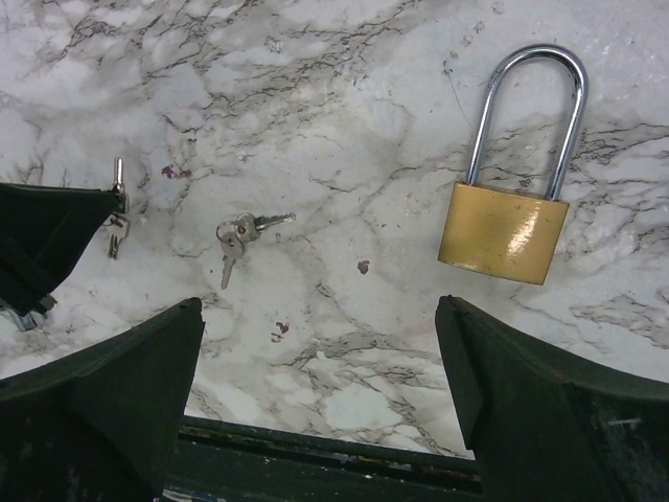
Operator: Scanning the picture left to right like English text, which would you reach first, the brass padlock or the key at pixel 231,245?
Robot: the key
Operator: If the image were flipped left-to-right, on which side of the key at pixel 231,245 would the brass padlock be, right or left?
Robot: left
